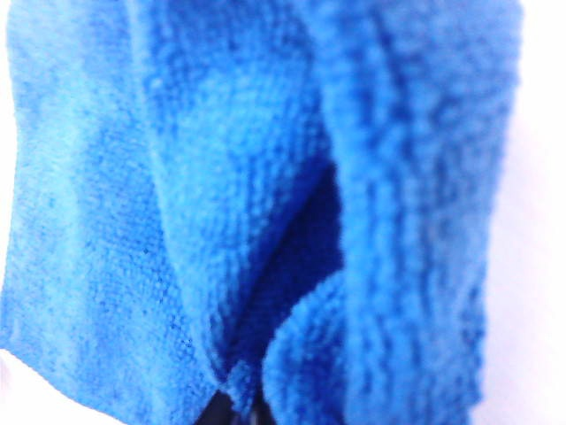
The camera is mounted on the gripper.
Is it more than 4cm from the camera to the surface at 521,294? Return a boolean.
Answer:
True
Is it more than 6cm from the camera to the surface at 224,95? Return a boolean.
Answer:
True
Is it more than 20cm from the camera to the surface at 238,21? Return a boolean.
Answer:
False
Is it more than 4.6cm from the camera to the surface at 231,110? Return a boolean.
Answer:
True
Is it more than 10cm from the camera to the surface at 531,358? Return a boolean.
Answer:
False
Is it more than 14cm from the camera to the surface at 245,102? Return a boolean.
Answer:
False
